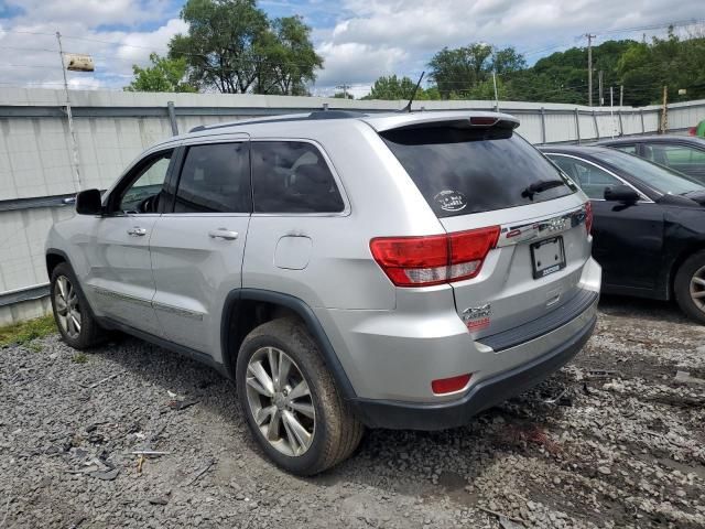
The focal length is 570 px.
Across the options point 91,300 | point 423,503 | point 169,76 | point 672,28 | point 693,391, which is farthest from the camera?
point 672,28

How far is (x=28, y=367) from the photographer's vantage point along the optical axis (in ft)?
16.5

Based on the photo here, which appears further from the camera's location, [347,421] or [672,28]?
[672,28]

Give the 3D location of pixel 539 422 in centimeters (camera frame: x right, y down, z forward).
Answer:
(111, 94, 338)

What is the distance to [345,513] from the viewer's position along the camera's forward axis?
2.74 meters

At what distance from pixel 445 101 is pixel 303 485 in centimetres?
1684

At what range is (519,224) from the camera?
8.75ft

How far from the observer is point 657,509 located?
2.58 meters

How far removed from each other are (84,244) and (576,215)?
372 cm

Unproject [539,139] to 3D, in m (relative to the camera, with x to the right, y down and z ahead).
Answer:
(6.15, -4.12, 18.77)

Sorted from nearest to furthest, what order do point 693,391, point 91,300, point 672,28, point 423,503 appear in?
point 423,503
point 693,391
point 91,300
point 672,28

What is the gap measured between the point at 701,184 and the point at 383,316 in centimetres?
457

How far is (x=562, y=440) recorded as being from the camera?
3174 millimetres

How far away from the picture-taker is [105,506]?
295 centimetres

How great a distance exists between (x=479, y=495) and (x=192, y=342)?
194 cm

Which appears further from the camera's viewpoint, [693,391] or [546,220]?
[693,391]

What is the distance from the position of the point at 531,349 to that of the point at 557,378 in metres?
1.43

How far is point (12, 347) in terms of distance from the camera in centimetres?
566

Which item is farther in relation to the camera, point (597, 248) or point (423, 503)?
point (597, 248)

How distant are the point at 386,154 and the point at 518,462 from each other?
5.73 feet

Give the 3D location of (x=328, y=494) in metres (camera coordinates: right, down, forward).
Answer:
(-0.12, 1.17, 2.89)

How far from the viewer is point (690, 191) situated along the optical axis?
5250 millimetres

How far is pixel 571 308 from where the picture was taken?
3043 millimetres
